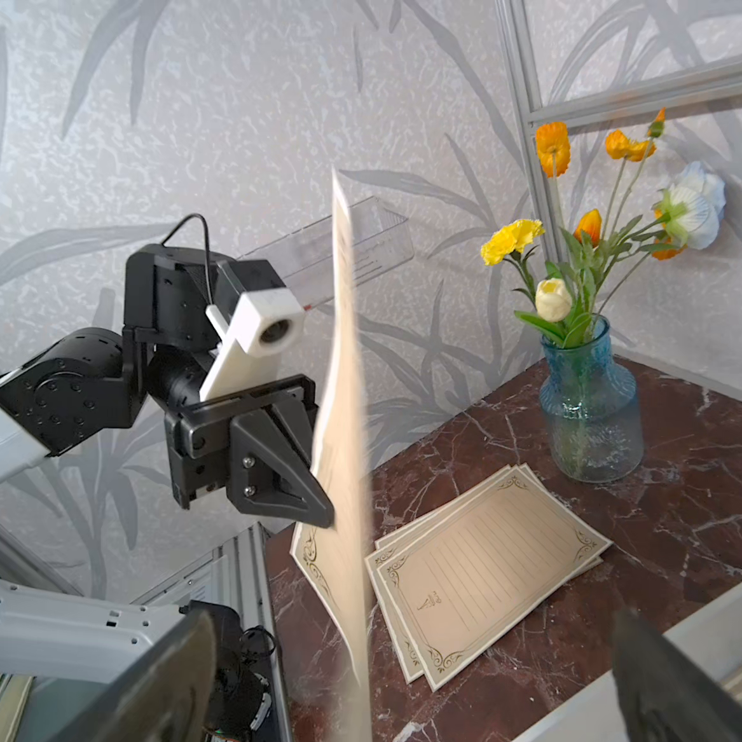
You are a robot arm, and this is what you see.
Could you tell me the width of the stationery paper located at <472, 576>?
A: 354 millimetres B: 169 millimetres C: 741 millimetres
B
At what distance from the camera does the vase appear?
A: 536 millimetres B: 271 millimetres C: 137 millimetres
A
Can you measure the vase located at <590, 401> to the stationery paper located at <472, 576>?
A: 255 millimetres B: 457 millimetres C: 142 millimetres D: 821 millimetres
A
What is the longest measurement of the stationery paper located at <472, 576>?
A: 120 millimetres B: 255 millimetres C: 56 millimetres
B
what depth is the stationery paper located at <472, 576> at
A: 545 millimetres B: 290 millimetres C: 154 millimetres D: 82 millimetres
A
